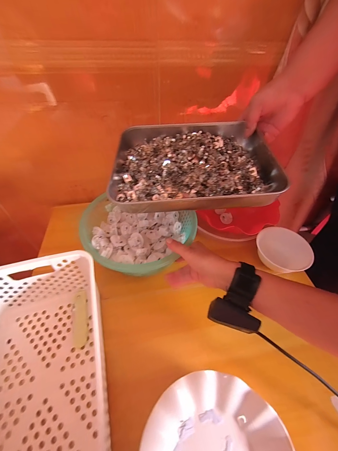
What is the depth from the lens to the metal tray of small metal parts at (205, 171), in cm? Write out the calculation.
Edges: (108, 185), (287, 177)
True size across the line of sight ≈ 30.5 cm
Size in pixels = √((287 − 108)² + (185 − 177)²) = 179 px
Focal length ≈ 200 px
Depth = focal length × true size ÷ size in pixels = 200 × 30.5 ÷ 179 = 34.1 cm
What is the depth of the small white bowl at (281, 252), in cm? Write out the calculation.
Edges: (257, 249), (312, 250)
True size across the line of sight ≈ 12.6 cm
Size in pixels = √((312 − 257)² + (250 − 249)²) = 55 px
Depth = focal length × true size ÷ size in pixels = 200 × 12.6 ÷ 55 = 45.8 cm
